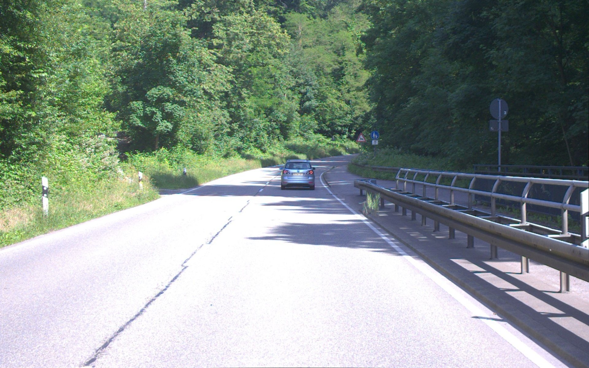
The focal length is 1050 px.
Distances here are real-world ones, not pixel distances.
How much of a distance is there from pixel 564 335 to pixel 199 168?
186 ft

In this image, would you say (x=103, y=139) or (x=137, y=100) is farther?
(x=137, y=100)

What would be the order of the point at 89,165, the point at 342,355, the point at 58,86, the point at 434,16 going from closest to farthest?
the point at 342,355
the point at 58,86
the point at 89,165
the point at 434,16

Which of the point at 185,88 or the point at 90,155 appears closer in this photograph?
the point at 90,155

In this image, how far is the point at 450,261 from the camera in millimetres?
15610

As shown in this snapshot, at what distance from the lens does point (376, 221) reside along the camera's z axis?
86.5 ft

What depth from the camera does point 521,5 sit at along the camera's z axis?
124 ft

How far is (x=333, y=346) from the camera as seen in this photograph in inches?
347

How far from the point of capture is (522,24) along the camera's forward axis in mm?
41000

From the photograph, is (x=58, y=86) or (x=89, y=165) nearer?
(x=58, y=86)

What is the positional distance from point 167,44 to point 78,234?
40.4m

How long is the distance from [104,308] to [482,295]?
4303 mm

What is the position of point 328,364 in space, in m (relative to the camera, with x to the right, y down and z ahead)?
(0.28, 1.40, 8.07)

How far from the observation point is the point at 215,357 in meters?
8.39

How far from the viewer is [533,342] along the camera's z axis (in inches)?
355

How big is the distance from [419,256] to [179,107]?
46.1 metres

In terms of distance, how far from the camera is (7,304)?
37.5 feet

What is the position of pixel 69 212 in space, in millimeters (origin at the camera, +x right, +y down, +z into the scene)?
(-5525, 790, 26079)

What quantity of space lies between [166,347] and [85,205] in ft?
64.8

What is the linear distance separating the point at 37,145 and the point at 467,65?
34009 millimetres

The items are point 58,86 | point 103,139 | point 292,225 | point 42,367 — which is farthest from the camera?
point 103,139

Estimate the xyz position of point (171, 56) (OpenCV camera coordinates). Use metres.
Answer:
(-7.19, -7.28, 62.40)

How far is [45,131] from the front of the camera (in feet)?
93.0
